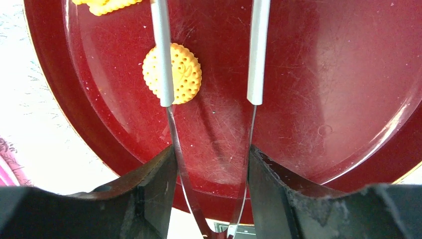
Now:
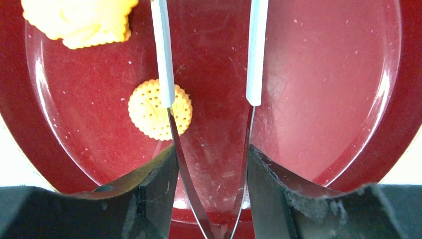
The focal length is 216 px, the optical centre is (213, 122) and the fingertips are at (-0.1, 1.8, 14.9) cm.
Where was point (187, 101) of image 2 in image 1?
[195, 64]
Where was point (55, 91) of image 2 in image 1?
[86, 56]
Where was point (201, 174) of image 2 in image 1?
[212, 143]
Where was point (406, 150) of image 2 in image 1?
out of view
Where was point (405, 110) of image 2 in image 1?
out of view
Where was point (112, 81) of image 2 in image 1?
[130, 46]
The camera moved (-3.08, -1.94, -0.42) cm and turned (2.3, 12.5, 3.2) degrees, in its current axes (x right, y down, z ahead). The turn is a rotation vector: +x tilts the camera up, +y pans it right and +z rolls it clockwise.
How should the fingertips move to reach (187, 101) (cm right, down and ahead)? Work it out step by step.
Same point in image 1: (195, 64)
Lens distortion: small
Without the rotation = (195, 64) rotated by (-2.3, -12.5, -3.2) degrees = (143, 73)
Shift in x = 143 - 187 = -44 px
Pixels from centre = 143 - 213 = -70 px
Depth = (focal length × move right - pixels from centre × move ahead) / shift = (216 × (-3.08) - (-70) × (-0.42)) / (-44) = (-665.28 - 29.4) / (-44) = -694.68 / (-44) = 15.8 cm
Right of the camera = (x - centre x) × depth / focal length = (187 - 213) × 15.8 / 216 = -1.9 cm
Down from the camera = (y - centre y) × depth / focal length = (101 - 122) × 15.8 / 216 = -1.5 cm
Offset = (right, down, depth) - fingertips = (-1.9, -1.5, 15.8) - (-0.1, 1.8, 14.9) = (-1.8, -3.3, 0.9) cm
Between the fingers? no
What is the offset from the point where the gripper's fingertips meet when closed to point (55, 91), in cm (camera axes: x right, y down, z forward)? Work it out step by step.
Same point in image 1: (86, 56)
Lens distortion: small
Without the rotation = (86, 56) rotated by (-2.3, -12.5, -3.2) degrees = (10, 64)
Shift in x = 10 - 55 = -45 px
Pixels from centre = 10 - 213 = -203 px
Depth = (focal length × move right - pixels from centre × move ahead) / shift = (216 × (-3.08) - (-203) × (-0.42)) / (-45) = (-665.28 - 85.26) / (-45) = -750.54 / (-45) = 16.7 cm
Right of the camera = (x - centre x) × depth / focal length = (55 - 213) × 16.7 / 216 = -12.2 cm
Down from the camera = (y - centre y) × depth / focal length = (91 - 122) × 16.7 / 216 = -2.4 cm
Offset = (right, down, depth) - fingertips = (-12.2, -2.4, 16.7) - (-0.1, 1.8, 14.9) = (-12.1, -4.2, 1.8) cm
Between the fingers? no
